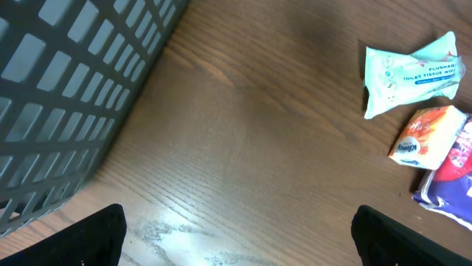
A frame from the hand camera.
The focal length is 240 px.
(1) Someone directly in front of the camera, looking back at it, wants to face the pale green packet near (407,78). Should they turn right or left?
Solution: left
(2) If the photo is rotated 90 degrees clockwise, which ends up farther left: the pale green packet near (407,78) or the orange-and-white packet near (430,133)?
Solution: the orange-and-white packet
(3) With a gradient filter shading the lower part of the frame, which of the orange-and-white packet near (430,133) or the pale green packet near (407,78) receives heavier shading?
Solution: the orange-and-white packet
(4) A hand reaching in from which edge of the photo is less likely to knock the grey basket near (81,45), left or right?
Solution: right
